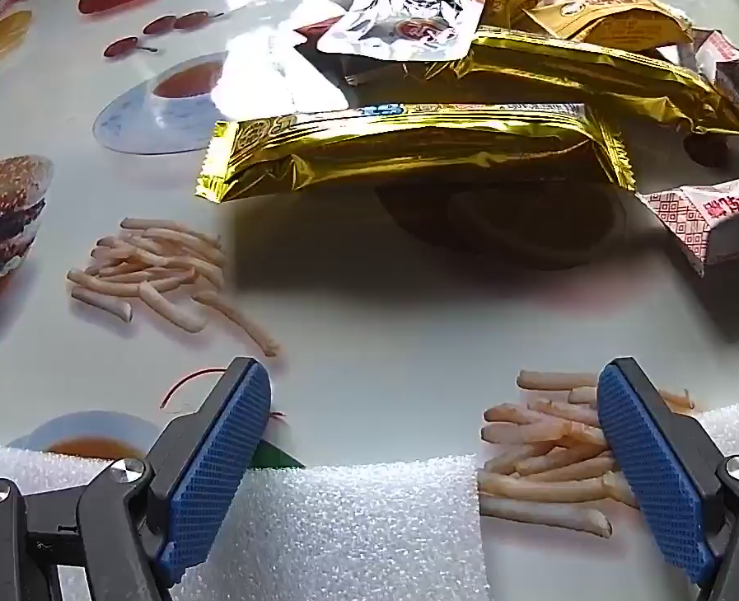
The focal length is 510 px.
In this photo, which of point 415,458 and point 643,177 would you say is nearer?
point 415,458

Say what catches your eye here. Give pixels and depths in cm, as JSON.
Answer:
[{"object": "foam-edged worktop", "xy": [433, 340], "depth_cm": 13.0}, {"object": "snack packets", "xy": [474, 68], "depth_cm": 15.8}]

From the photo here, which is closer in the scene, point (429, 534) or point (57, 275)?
point (429, 534)

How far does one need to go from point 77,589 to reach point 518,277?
0.487 ft

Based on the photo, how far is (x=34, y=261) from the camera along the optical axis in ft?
0.52

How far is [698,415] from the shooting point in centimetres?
10.9

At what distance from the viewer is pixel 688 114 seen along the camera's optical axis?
14.3 centimetres

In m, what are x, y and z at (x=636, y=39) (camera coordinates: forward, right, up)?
(0.174, 0.113, 0.110)

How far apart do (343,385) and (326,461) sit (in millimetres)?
20

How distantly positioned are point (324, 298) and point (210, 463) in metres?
0.06

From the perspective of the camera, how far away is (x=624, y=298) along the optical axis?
0.13 meters

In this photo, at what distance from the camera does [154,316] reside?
14.2cm

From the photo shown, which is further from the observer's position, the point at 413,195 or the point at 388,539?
the point at 413,195

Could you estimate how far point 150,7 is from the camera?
247 mm

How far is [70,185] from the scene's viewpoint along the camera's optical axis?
17.5cm

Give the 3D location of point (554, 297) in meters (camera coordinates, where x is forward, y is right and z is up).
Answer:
(0.131, 0.050, 0.000)

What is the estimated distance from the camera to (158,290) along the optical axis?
5.76 inches

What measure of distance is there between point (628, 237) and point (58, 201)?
205 millimetres
